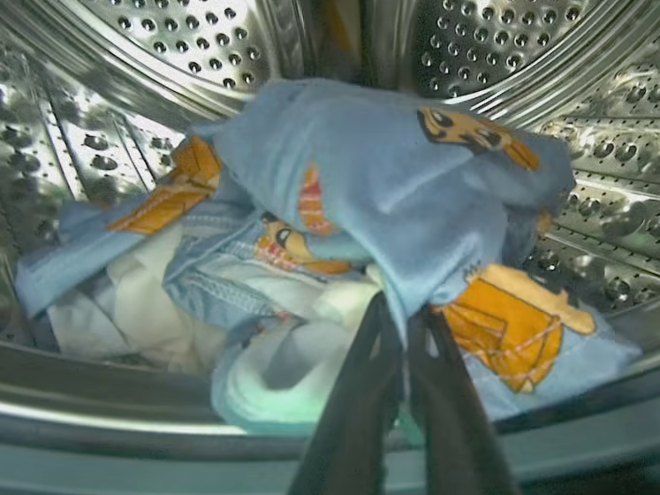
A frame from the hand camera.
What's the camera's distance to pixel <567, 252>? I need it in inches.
10.1 inches from the camera.
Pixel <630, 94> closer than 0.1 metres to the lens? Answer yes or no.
No.
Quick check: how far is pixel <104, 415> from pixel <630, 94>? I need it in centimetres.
Around 33.8 centimetres.
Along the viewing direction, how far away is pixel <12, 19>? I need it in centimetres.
Around 33.8 centimetres.
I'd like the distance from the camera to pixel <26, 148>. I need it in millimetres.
I'd say 308 millimetres.
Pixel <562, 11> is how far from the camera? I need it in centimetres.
Approximately 29.5 centimetres.
